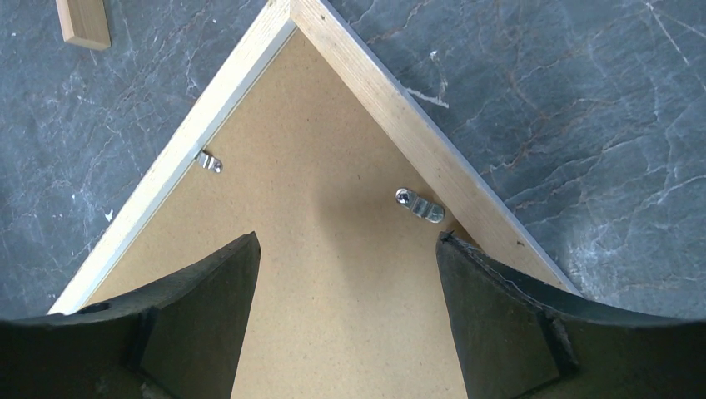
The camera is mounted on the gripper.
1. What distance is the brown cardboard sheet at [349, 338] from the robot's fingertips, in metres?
0.063
